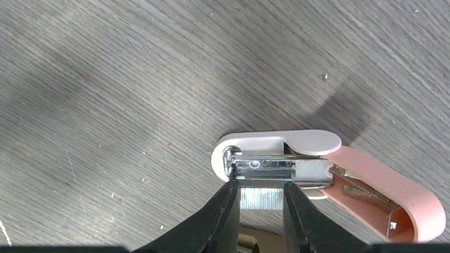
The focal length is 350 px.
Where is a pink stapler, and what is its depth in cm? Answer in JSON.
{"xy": [395, 205], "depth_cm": 14.2}
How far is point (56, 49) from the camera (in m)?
0.164
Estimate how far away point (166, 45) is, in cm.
16.3
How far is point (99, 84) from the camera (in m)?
0.171
